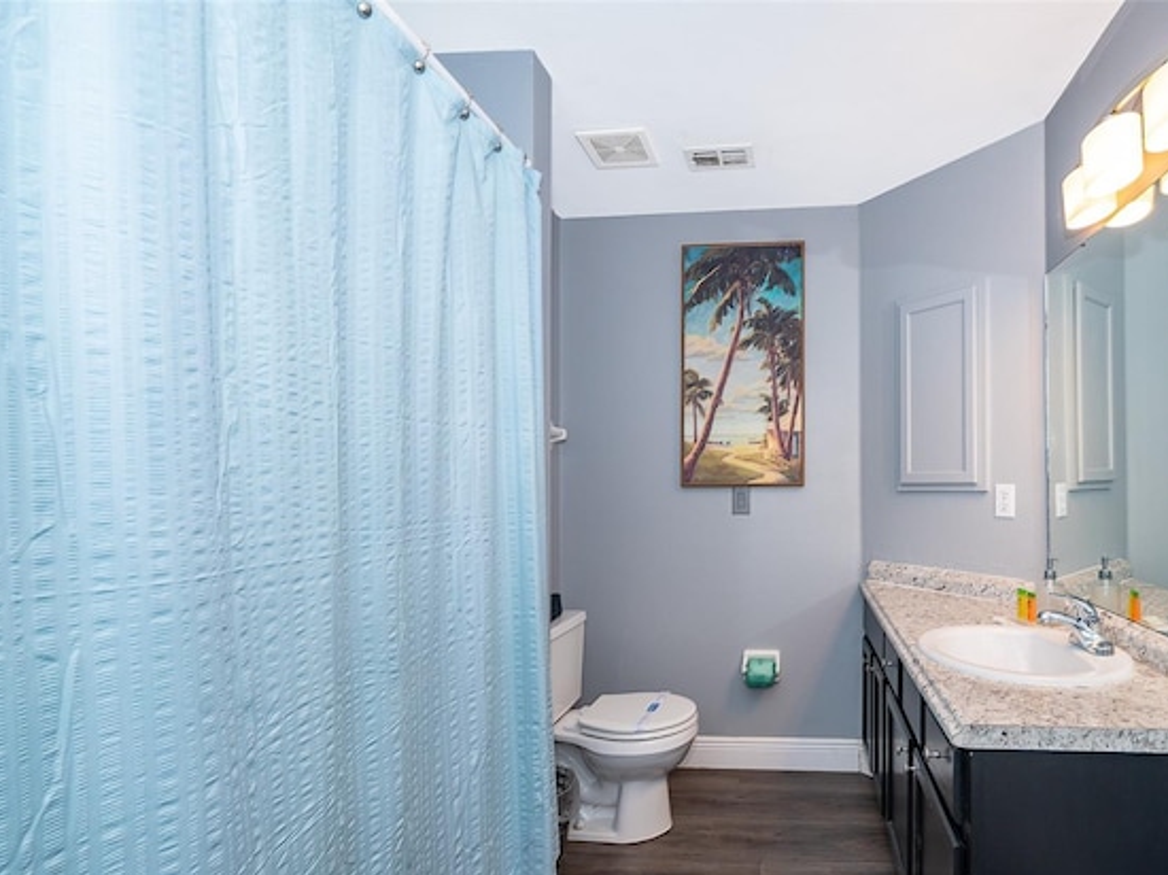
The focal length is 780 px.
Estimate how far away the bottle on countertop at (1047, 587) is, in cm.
240.6
